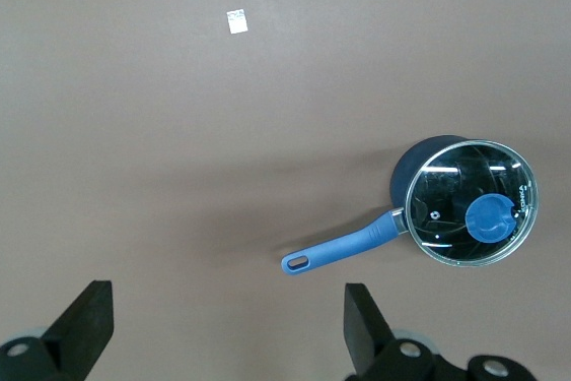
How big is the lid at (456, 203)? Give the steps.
Physical size ≈ 17.1 cm
Endpoints: (406, 203), (537, 203)
Apparent size = 537 - 406 = 131 px
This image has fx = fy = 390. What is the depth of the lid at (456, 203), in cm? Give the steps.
Depth = focal length * physical size / apparent size = 390 * 17.1 / 131 = 50.9 cm
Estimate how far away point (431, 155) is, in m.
0.496
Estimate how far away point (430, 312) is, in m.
0.618
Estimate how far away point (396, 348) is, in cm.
10.5
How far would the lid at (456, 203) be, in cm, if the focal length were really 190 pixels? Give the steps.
Depth = focal length * physical size / apparent size = 190 * 17.1 / 131 = 24.8 cm
